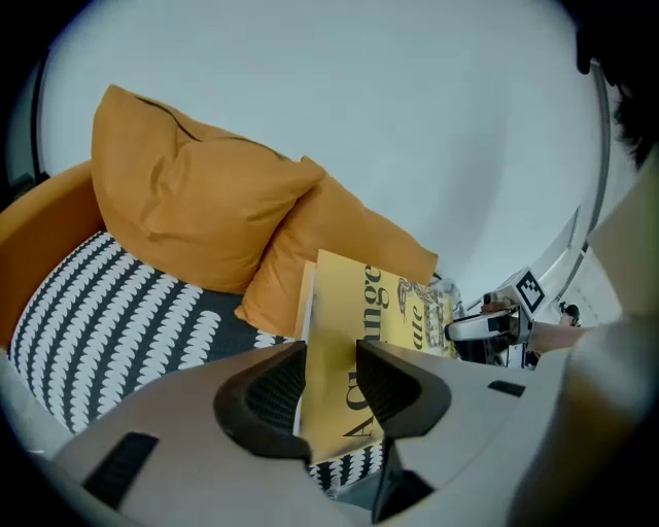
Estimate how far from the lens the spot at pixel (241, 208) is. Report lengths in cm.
approximately 18.2cm
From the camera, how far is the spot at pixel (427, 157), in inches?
approximately 14.6in
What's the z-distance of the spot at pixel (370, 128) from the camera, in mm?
approximately 325mm
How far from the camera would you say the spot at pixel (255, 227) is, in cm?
approximately 21.8cm
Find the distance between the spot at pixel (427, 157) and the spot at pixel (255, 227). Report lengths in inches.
approximately 20.2in
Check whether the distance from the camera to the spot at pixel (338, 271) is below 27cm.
yep
